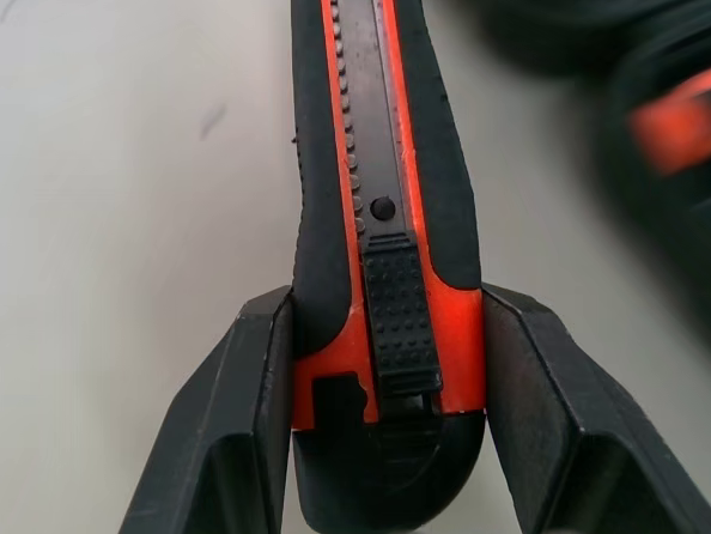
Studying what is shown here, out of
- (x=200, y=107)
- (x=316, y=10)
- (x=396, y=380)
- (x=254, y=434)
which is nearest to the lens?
(x=254, y=434)

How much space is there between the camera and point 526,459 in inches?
2.80

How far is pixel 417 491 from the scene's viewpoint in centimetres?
8.5

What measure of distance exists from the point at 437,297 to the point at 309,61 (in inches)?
2.42

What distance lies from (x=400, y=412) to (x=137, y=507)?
0.046 m

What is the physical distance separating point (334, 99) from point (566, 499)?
0.283ft

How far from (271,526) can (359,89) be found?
8.7 centimetres

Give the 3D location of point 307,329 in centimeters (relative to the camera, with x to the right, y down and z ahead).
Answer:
(-0.9, 1.2, 8.9)

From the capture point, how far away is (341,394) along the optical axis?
0.281 feet

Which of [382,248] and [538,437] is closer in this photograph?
[538,437]

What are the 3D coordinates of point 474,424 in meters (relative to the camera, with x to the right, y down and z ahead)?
(0.022, 0.029, 0.086)

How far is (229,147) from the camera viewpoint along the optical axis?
144 millimetres

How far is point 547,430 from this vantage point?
0.213 ft

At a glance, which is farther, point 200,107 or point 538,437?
point 200,107

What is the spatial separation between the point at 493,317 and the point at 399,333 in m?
0.018

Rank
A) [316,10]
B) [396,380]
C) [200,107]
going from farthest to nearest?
[200,107] → [316,10] → [396,380]

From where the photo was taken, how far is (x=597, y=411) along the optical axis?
62mm

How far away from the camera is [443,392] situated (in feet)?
0.279

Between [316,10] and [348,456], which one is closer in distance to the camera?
[348,456]

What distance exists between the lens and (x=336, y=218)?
95 millimetres

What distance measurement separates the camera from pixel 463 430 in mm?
85

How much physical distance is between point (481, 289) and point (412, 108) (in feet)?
0.138

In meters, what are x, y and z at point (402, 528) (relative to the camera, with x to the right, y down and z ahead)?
(0.009, 0.048, 0.085)
